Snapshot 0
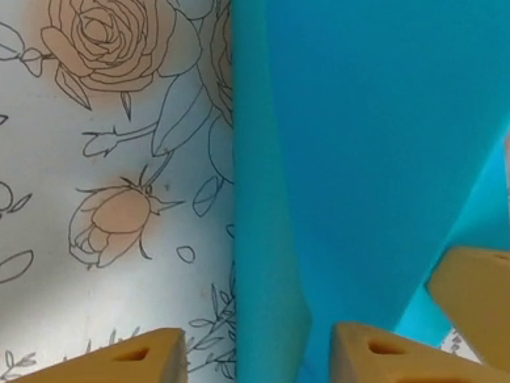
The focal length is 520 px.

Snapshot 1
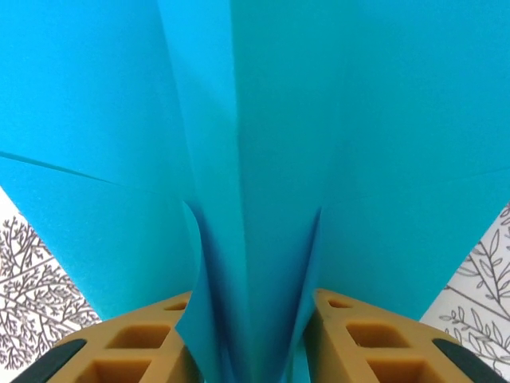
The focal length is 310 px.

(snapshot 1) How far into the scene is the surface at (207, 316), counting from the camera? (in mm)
79 millimeters
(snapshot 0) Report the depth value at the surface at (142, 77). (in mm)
105 millimeters
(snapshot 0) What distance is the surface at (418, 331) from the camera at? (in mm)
153 millimeters
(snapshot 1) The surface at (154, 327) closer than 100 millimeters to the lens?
yes
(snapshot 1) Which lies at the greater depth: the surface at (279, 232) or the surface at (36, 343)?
the surface at (36, 343)
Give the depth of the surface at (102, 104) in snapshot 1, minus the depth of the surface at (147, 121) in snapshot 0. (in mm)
-24 millimeters
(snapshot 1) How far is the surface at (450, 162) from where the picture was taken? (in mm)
81 millimeters
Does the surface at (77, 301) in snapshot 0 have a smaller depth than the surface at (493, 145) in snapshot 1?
no
